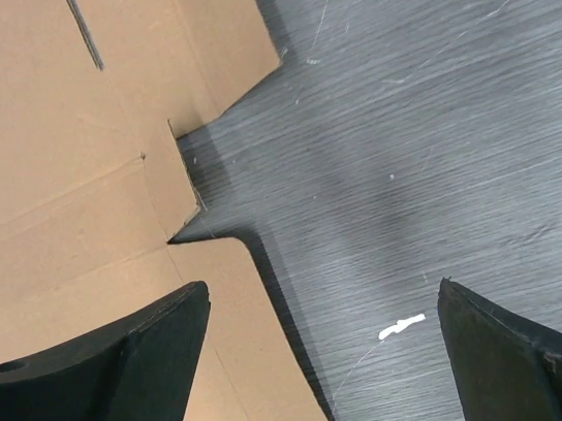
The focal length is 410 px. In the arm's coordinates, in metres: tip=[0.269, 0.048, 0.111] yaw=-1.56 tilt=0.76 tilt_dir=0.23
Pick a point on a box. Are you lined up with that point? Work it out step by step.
Box: at (116, 69)
Spot straight below the gripper: (355, 245)
Offset right in the image ≈ -0.154 m
Offset up in the image ≈ 0.110 m
Image right, in the arm's axes = (cos(yaw), sin(yaw)) = (cos(-1.56), sin(-1.56)) = (0.011, -1.000)
Image up, in the arm's axes = (-sin(yaw), cos(yaw)) = (1.000, 0.011)
Move = offset right × image right + offset up × image up = -0.154 × (0.011, -1.000) + 0.110 × (1.000, 0.011) = (0.108, 0.155) m
Goal = tip + move = (0.269, 0.048) + (0.108, 0.155) = (0.377, 0.203) m
Distance to move = √(0.108² + 0.155²) = 0.189 m
Lined up (within 0.02 m)? 0.189 ≥ 0.02, so no
